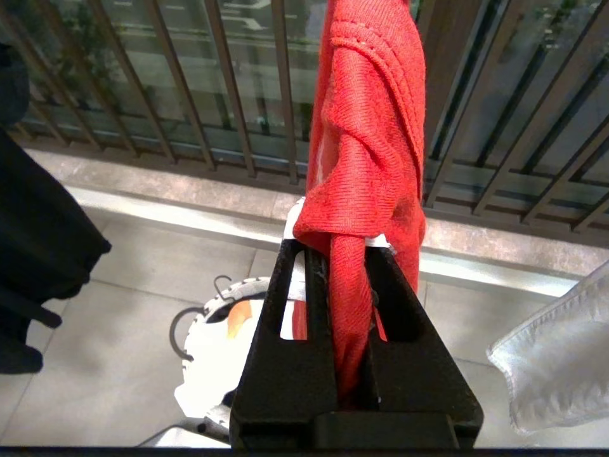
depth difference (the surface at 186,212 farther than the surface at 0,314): 64.8 cm
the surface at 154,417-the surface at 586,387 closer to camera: the surface at 586,387
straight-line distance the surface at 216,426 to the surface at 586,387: 79.4 cm
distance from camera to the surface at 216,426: 100.2 cm
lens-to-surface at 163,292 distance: 143.2 cm
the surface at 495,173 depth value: 95.3 cm
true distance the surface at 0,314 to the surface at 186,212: 69.9 cm
